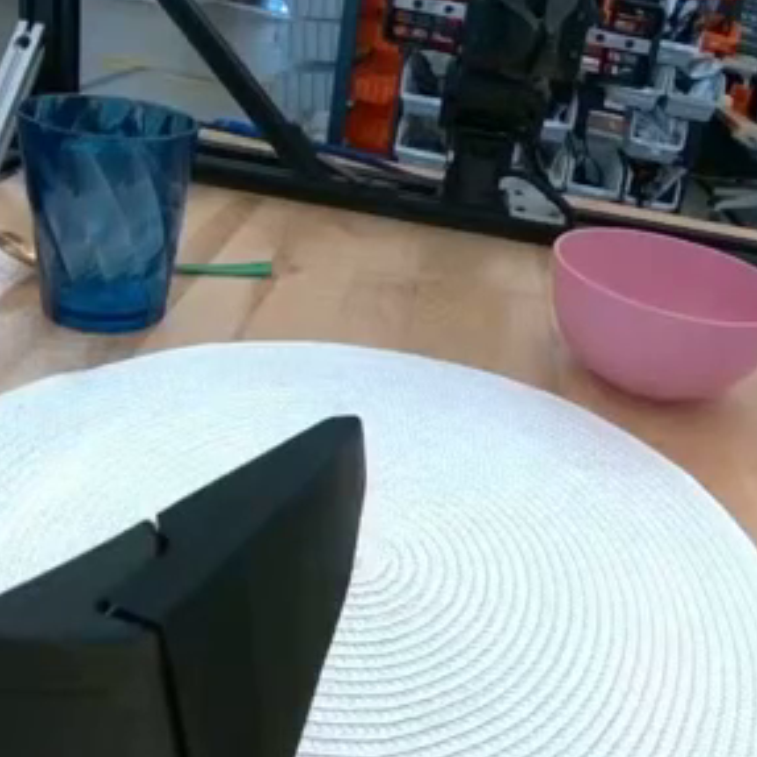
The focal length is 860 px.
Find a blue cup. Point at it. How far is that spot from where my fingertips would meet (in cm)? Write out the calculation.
Where the fingertips would meet: pixel (589, 446), depth ≈ 10.9 cm
Blue cup: pixel (109, 146), depth ≈ 42.5 cm
Ahead = object depth - fingertip depth = 42.5 - 10.9 = 31.6 cm
Right of the fingertips ≈ -20.9 cm
Down from the fingertips ≈ -9.6 cm
Straight-line distance = √(ahead² + right² + down²) = √(31.6² + (-20.9)² + (-9.6)²) = 39.1 cm
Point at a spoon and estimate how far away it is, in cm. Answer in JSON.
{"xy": [236, 270], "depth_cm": 57.4}
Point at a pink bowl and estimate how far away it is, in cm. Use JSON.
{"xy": [647, 320], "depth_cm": 46.3}
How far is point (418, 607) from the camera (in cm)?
31.7
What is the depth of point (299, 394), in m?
0.44
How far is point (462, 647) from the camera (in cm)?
30.4
